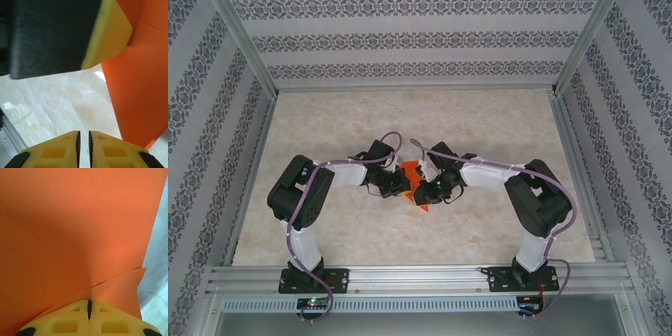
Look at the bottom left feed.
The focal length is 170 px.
Q1. What's the depth of the paper located at (x=55, y=218) in this frame in meters?
A1. roughly 0.067 m

Q2. Gripper needs to face the paper located at (x=55, y=218). What's the shift across and up/down in meters?
A2. left by 0.013 m; up by 0.052 m

